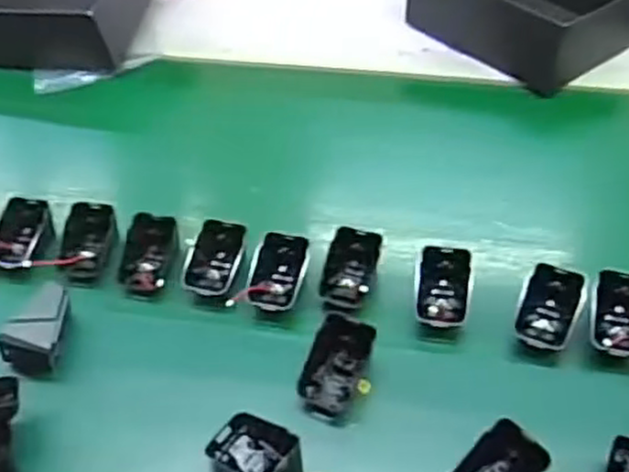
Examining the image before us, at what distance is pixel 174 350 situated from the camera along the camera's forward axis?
0.628 meters

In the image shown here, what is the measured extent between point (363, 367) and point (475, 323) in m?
0.145

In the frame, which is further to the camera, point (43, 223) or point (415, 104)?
point (415, 104)

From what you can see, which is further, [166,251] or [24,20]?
[24,20]

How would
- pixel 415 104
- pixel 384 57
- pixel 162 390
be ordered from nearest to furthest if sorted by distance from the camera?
pixel 162 390 → pixel 384 57 → pixel 415 104

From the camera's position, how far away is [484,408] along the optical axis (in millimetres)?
660

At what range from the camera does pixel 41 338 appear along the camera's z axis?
56.1 cm

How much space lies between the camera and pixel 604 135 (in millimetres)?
1037

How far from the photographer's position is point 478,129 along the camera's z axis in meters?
1.099

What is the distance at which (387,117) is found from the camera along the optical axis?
1114 mm

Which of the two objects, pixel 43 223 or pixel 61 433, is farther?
pixel 43 223

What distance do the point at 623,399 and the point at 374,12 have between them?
2.059 ft

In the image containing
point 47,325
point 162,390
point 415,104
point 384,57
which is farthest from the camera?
point 415,104

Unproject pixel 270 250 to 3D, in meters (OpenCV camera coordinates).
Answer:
(-0.038, 0.013, 0.623)

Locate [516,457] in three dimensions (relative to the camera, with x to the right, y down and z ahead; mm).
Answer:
(135, 147, 474)

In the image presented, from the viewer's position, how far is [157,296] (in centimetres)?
63.1

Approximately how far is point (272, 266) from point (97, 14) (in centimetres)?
40.9

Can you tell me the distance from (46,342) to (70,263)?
0.102 m

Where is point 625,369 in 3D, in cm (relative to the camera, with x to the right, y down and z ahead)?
(24.7, 10.6, 56.6)

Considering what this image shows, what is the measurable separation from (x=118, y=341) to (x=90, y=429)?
0.251ft

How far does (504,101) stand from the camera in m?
1.045

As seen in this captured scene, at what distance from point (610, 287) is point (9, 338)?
1.551 feet

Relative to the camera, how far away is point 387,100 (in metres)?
1.092
